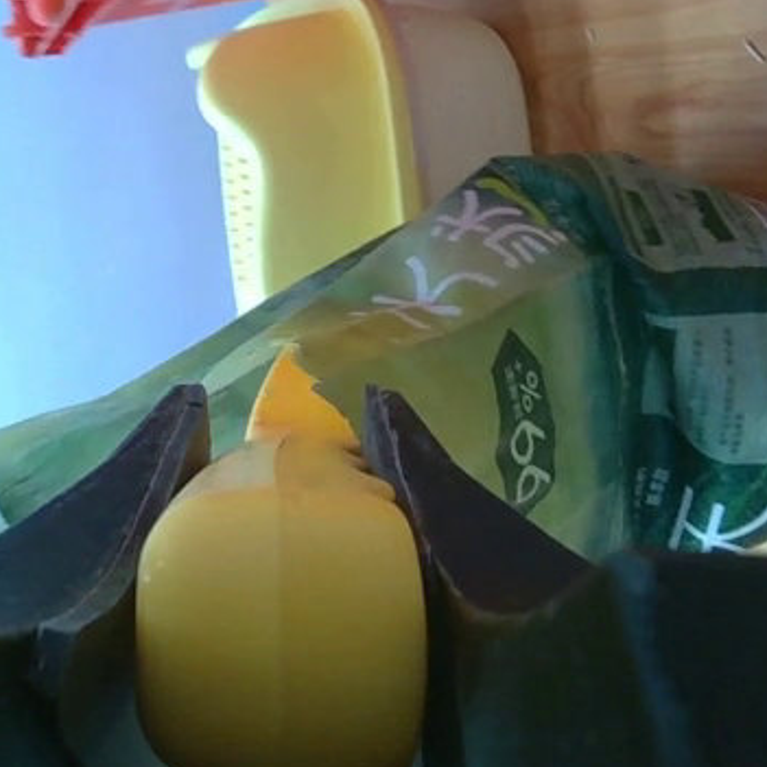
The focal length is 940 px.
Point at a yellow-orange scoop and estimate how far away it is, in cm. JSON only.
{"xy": [280, 602], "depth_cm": 7.9}
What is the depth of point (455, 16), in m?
0.470
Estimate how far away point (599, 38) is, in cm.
41.3
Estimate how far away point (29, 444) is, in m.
0.242
